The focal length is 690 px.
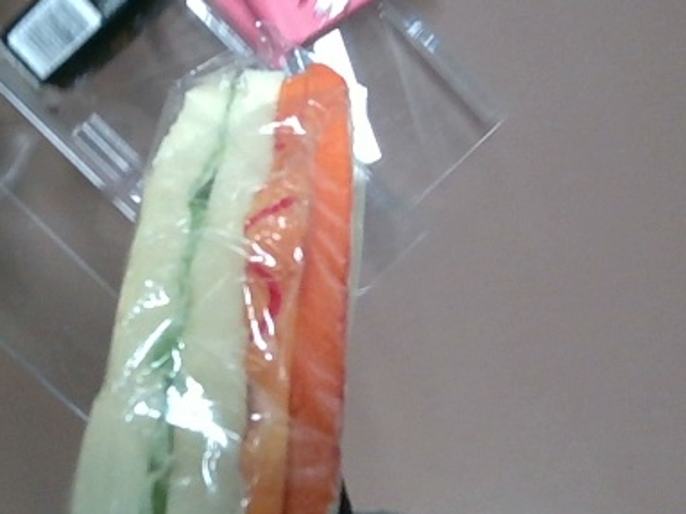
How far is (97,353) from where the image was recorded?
0.411 metres

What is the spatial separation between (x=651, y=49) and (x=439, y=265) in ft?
0.605

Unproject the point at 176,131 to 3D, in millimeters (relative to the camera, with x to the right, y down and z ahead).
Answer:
(-35, -26, 140)

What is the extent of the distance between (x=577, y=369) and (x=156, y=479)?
0.401 metres

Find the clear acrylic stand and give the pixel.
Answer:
(34, 248)

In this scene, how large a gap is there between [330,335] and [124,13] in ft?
0.636

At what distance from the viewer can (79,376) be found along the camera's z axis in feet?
1.350

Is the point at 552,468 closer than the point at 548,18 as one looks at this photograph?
No

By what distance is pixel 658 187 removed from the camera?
0.450 metres

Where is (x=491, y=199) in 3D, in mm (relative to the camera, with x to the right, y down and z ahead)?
(90, -36, 435)

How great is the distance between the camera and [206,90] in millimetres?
146

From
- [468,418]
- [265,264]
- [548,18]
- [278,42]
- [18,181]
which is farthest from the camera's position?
[468,418]

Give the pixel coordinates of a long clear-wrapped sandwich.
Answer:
[219,382]

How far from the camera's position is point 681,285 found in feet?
1.519

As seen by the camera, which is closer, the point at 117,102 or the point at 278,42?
the point at 278,42

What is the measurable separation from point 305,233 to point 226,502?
0.153 ft

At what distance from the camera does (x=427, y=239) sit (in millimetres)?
432

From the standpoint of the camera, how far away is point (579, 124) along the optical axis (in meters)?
0.436

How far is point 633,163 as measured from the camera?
44.6 centimetres
